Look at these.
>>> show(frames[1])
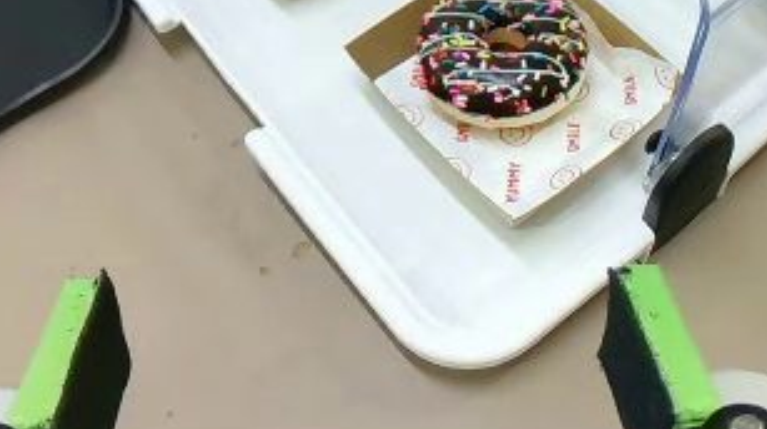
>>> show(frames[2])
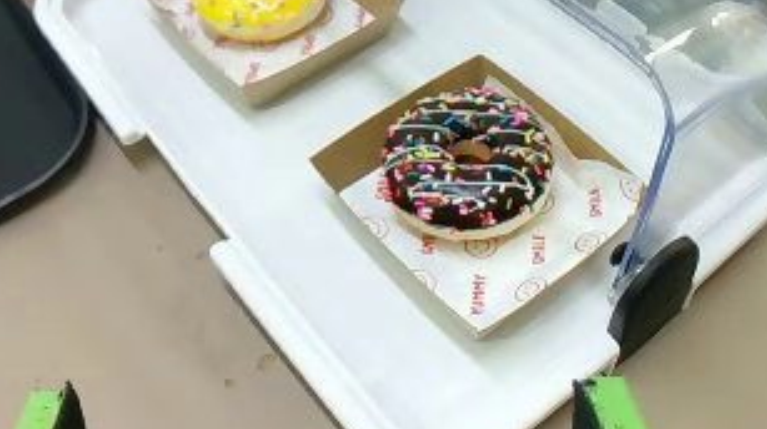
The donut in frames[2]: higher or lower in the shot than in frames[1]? Lower.
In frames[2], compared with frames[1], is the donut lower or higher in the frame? Lower.
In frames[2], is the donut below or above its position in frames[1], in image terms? Below.
